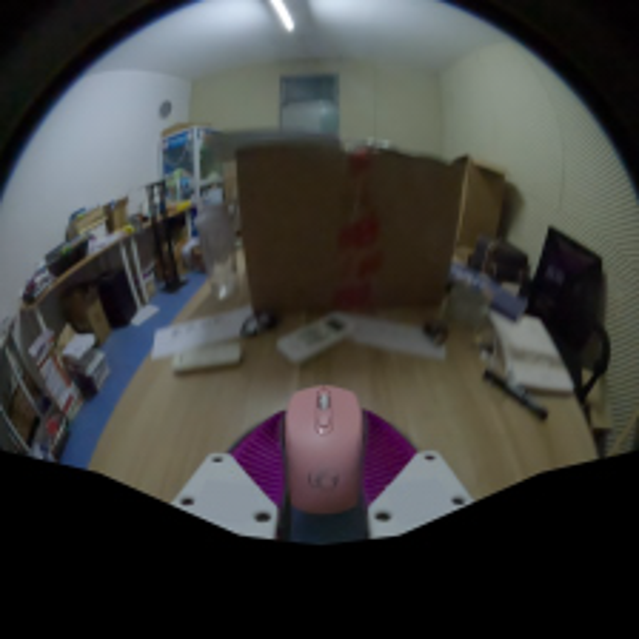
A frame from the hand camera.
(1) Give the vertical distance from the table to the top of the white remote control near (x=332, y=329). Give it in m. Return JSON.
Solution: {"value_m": 0.016}
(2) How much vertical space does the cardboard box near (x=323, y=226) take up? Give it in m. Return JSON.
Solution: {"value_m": 0.302}
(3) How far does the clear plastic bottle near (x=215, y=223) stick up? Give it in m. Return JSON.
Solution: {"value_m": 0.212}
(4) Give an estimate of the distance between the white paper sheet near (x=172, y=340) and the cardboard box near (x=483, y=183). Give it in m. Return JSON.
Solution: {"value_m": 2.309}
